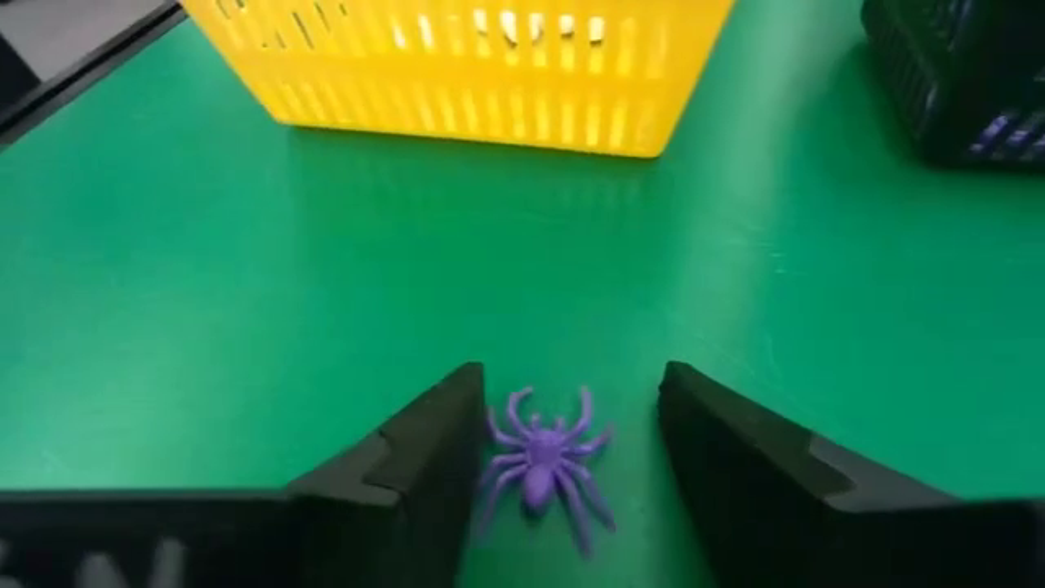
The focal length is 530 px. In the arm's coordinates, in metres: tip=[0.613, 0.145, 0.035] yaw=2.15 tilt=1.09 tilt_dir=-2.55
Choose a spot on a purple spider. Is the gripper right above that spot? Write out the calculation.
Purple spider: pixel (547, 463)
Where the gripper would land: (578, 390)
Error right in the picture ≈ -0.007 m
Error up in the picture ≈ -0.017 m
Picture right, in the arm's axes = (cos(yaw), sin(yaw)) = (cos(2.15), sin(2.15)) = (-0.547, 0.837)
Picture up, in the arm's axes = (-sin(yaw), cos(yaw)) = (-0.837, -0.547)
Move = error right * picture right + error up * picture up = -0.007 * (-0.547, 0.837) + (-0.017) * (-0.837, -0.547) = (0.018, 0.003) m
Target = tip + move = (0.613, 0.145) + (0.018, 0.003) = (0.631, 0.148) m
Length of the move = sqrt(0.018^2 + 0.003^2) = 0.018 m
Lined up (within 0.02 m)? 0.018 < 0.02, so yes
